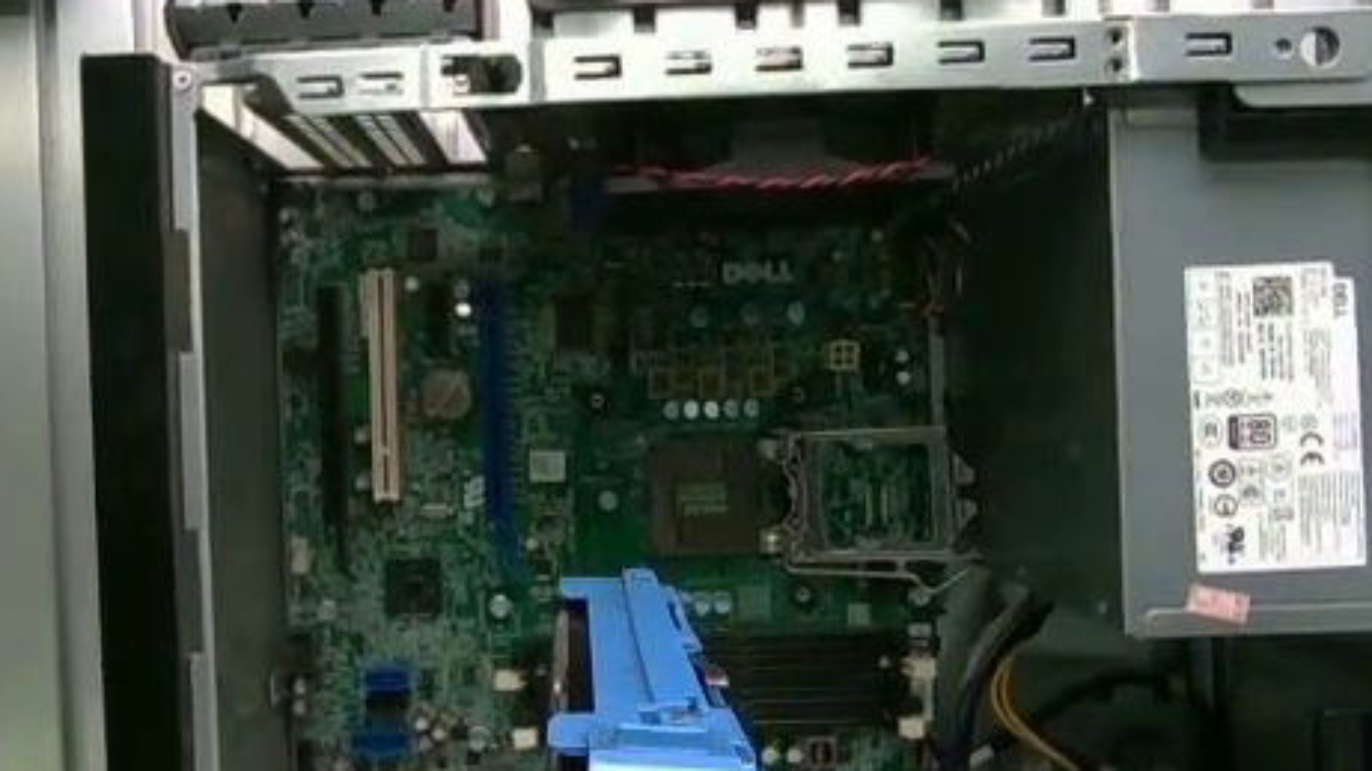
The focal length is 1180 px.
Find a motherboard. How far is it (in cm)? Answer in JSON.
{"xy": [540, 391], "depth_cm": 44.2}
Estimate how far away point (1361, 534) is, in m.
0.295
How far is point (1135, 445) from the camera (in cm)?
29.7
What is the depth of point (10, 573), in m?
0.466
